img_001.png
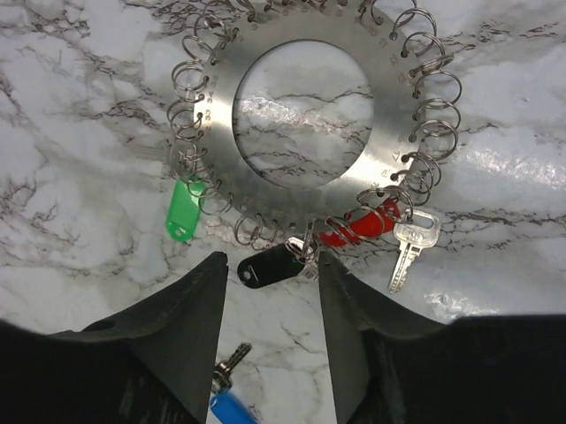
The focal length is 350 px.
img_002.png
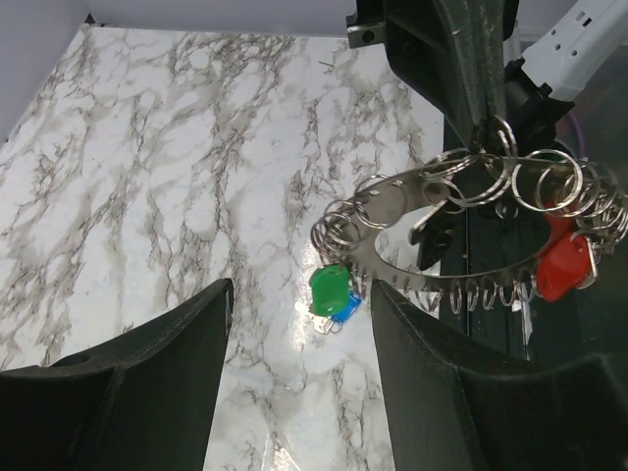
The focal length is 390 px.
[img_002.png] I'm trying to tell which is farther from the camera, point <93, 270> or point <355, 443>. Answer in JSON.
{"value": "point <93, 270>"}

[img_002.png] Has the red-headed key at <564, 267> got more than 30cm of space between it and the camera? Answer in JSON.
{"value": false}

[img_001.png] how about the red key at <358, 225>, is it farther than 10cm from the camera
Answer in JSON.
{"value": true}

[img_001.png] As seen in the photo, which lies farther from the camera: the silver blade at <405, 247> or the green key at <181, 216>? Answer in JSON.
{"value": "green key"}

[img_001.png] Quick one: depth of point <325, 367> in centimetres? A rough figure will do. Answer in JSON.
{"value_cm": 23}

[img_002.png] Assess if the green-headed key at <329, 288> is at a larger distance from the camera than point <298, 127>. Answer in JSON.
{"value": false}

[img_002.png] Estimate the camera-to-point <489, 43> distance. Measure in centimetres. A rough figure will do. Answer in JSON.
{"value_cm": 13}

